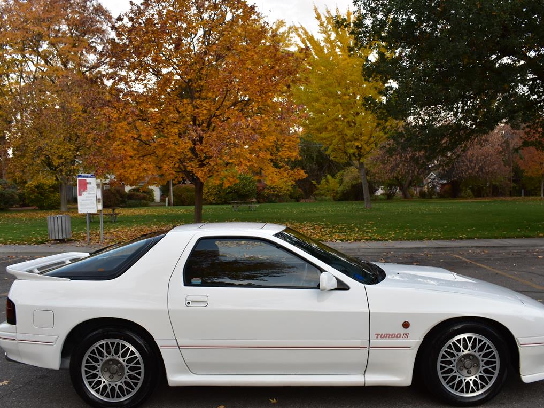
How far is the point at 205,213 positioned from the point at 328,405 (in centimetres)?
2392

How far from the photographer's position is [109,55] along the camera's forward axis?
19558 mm

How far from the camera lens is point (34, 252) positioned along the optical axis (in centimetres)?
1355

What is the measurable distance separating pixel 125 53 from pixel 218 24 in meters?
3.18

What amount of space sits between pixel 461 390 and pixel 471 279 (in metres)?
1.21

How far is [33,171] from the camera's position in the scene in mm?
28086

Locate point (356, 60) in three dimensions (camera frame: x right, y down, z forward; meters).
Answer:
(4.30, -7.31, 25.67)

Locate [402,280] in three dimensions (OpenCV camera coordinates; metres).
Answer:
(1.07, 0.63, 4.16)

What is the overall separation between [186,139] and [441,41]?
815 centimetres

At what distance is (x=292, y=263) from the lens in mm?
3958

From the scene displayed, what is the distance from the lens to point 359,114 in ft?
88.4

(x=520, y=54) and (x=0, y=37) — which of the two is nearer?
(x=520, y=54)

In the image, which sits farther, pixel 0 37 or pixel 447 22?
pixel 0 37

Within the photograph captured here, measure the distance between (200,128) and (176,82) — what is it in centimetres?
202

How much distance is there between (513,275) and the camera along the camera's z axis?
917cm

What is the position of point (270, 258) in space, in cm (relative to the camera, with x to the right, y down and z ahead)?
(-1, 43, 399)

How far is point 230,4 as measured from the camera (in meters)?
17.4

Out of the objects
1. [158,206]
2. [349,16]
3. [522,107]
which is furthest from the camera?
[158,206]

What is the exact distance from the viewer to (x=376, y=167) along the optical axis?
43.8 metres

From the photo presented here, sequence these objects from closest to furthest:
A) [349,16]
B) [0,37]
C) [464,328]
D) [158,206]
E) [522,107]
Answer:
1. [464,328]
2. [522,107]
3. [349,16]
4. [0,37]
5. [158,206]

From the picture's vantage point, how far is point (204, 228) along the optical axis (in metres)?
4.27

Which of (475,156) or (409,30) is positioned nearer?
(409,30)

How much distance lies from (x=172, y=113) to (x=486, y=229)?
36.4 feet
